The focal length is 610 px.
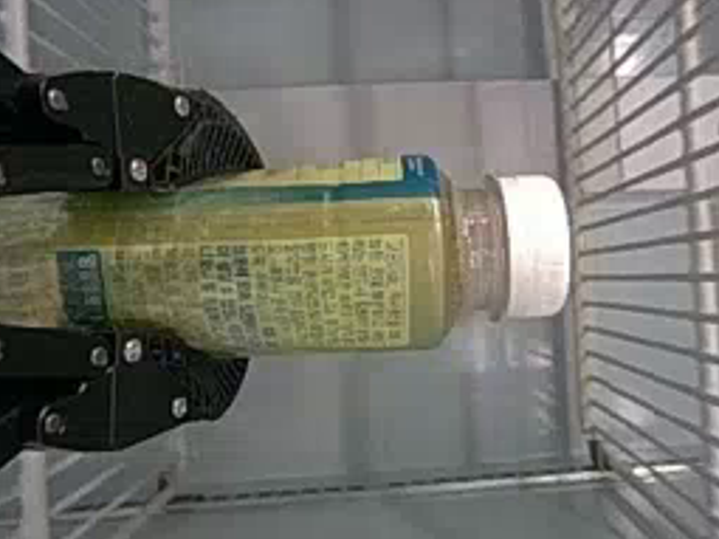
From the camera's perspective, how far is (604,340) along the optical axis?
1.373ft

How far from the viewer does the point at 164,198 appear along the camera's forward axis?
0.161 meters

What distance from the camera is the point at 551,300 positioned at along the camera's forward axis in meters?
0.162

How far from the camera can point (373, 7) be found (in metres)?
0.438

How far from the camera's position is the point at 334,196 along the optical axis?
155 mm

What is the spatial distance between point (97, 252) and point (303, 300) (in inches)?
2.00

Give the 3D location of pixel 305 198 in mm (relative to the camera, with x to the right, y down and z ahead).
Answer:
(-13, -18, 156)

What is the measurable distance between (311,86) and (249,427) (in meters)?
0.243

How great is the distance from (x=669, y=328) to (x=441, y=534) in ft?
0.746

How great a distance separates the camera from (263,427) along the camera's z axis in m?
0.446

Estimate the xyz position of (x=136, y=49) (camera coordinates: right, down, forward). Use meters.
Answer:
(-0.148, -0.149, 0.435)

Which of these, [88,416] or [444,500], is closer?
[88,416]

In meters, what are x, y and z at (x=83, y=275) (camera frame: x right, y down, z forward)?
(-0.066, 0.001, 0.159)

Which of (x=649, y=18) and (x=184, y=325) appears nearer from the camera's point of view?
(x=184, y=325)

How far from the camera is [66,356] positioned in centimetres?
12.9

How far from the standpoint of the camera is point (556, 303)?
16.4cm

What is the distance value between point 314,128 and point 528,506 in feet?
0.918

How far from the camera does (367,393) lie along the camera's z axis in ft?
1.458

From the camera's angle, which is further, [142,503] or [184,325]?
[142,503]

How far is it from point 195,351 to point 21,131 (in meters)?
0.066

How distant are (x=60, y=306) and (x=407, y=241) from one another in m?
0.086

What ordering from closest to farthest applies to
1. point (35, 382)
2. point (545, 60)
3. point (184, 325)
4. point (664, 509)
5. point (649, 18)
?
point (35, 382) < point (184, 325) < point (664, 509) < point (649, 18) < point (545, 60)

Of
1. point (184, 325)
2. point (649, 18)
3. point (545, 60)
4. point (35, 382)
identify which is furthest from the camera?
point (545, 60)
